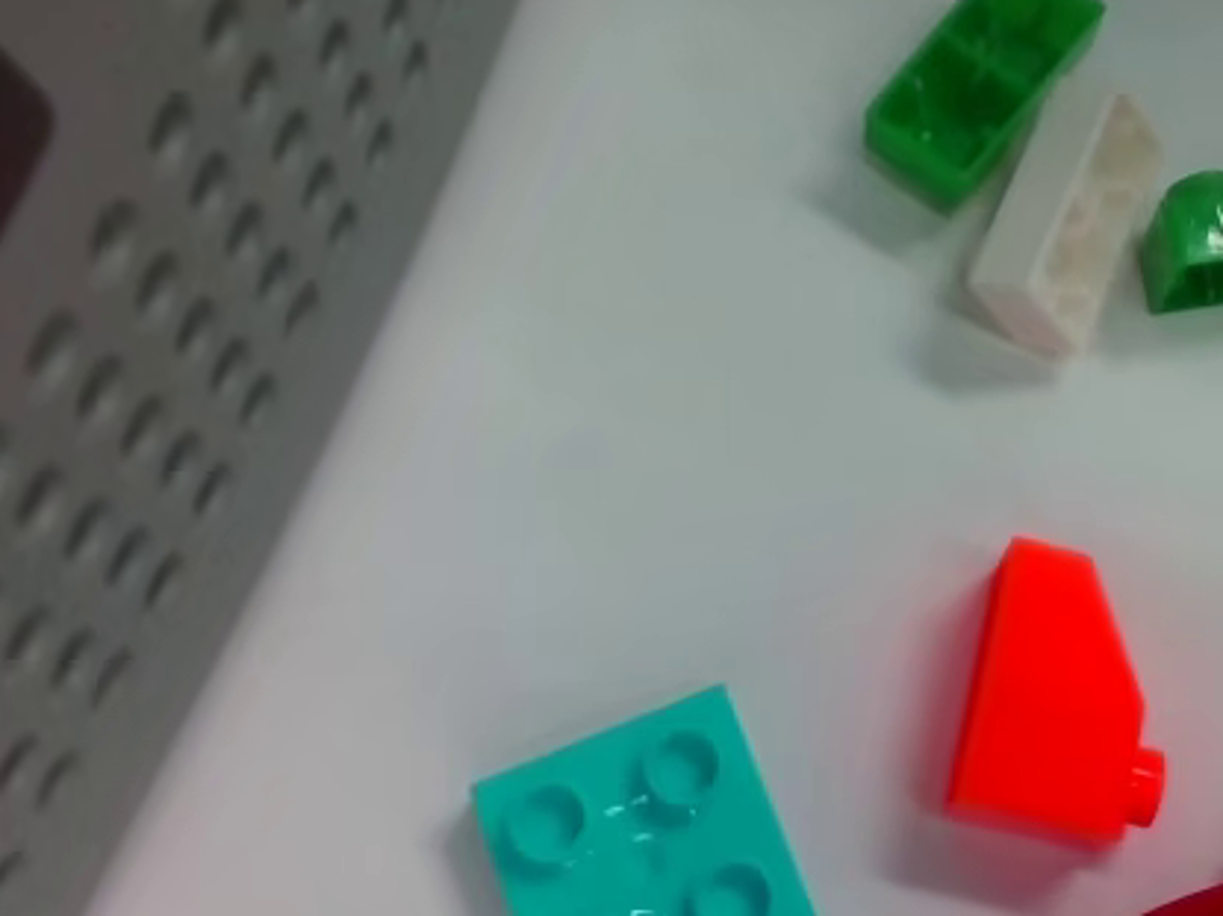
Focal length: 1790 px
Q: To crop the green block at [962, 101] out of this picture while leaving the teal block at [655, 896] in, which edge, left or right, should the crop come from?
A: right
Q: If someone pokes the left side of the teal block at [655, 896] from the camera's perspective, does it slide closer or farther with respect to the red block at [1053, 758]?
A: closer
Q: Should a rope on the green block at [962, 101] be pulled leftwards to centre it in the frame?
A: yes
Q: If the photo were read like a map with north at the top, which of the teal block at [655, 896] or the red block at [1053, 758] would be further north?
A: the red block
